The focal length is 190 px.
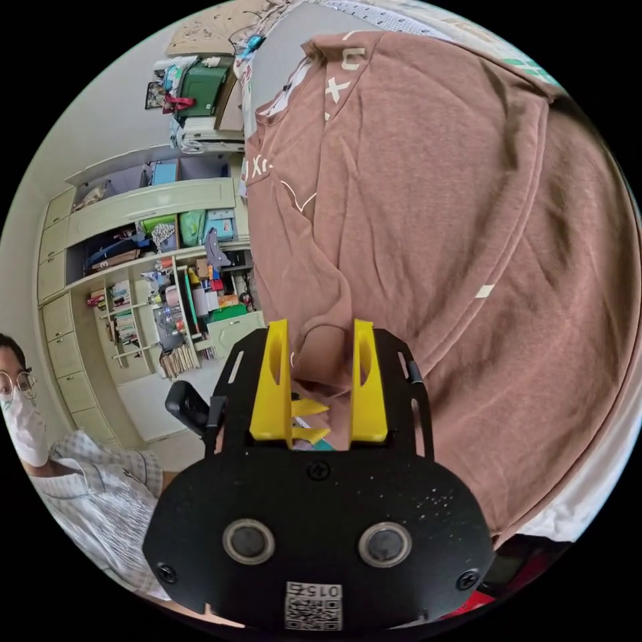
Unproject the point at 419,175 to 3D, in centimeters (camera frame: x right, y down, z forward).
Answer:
(8.6, -13.1, 11.5)

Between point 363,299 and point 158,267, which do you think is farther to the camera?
point 158,267

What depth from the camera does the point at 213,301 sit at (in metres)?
2.48

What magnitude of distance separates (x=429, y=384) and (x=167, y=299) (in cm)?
271.9

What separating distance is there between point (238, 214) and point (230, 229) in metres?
0.26

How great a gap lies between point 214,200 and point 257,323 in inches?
75.37

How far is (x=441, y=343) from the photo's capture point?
5.87 inches

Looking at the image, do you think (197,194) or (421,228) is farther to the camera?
(197,194)

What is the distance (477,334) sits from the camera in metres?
0.12

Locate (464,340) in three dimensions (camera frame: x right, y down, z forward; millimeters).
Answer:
(125, 11, 133)

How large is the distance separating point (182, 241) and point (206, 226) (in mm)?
406

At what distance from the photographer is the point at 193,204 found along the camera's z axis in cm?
187.0

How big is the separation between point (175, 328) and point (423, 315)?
9.179 feet

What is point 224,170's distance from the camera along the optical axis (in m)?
2.08

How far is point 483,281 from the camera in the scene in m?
0.10

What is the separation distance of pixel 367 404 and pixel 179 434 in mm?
3734

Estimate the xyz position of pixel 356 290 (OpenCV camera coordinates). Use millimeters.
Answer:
(43, -43, 217)

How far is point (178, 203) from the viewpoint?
1.74 meters

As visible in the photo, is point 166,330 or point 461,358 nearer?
point 461,358

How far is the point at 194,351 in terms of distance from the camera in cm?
208.5

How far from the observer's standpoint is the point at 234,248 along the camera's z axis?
2.23 m

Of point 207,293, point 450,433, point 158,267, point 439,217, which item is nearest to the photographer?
point 439,217

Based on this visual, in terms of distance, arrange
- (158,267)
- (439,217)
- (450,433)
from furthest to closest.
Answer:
(158,267)
(450,433)
(439,217)
